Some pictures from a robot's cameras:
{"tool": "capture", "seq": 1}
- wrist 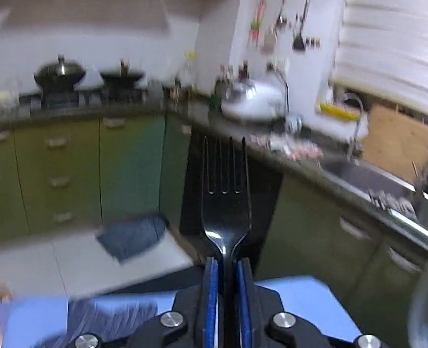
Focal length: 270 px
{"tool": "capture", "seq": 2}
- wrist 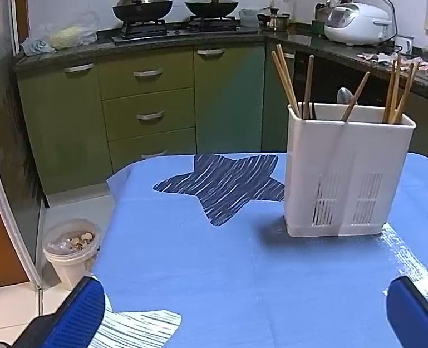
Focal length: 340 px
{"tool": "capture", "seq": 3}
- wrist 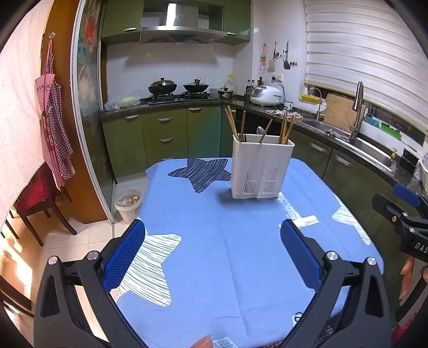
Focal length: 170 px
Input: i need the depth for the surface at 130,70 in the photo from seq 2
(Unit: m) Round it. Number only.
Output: 1.6
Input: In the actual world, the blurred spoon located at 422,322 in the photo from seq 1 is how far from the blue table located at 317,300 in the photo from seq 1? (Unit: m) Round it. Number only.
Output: 0.4
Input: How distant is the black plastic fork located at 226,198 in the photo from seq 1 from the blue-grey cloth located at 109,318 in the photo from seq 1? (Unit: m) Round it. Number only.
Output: 0.3
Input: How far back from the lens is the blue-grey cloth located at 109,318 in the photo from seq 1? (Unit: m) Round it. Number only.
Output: 0.4
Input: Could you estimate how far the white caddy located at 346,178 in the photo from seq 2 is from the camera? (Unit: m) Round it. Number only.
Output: 0.4
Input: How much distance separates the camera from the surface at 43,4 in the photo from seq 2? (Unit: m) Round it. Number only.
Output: 1.7
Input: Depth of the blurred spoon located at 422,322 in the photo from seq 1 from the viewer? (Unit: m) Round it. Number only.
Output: 0.5
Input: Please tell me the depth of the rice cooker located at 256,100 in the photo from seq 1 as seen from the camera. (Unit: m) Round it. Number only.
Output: 1.4
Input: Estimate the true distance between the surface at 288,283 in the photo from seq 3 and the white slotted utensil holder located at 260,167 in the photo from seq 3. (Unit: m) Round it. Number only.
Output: 0.3
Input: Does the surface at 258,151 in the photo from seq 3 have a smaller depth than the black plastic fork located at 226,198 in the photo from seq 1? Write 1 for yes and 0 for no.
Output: 0
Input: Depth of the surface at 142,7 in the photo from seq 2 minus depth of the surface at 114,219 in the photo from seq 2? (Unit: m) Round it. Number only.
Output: 1.1
